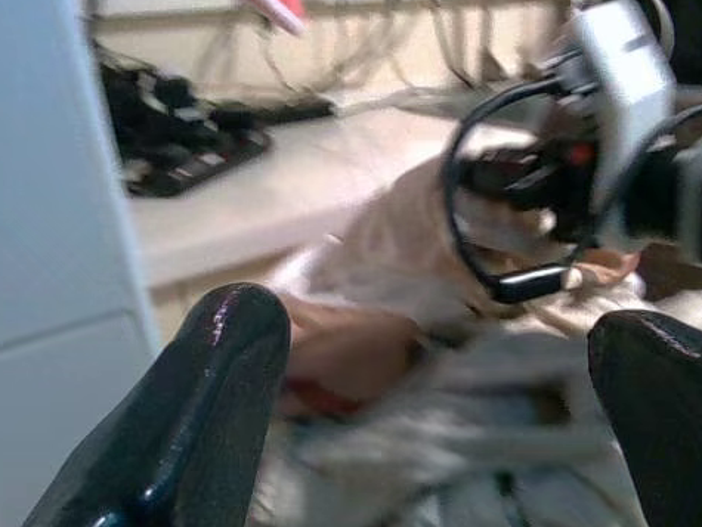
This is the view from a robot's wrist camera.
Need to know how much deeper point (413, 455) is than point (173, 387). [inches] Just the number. 7.9
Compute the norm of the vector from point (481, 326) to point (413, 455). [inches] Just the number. 3.2
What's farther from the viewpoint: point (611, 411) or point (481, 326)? point (481, 326)
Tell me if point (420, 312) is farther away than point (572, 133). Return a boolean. true
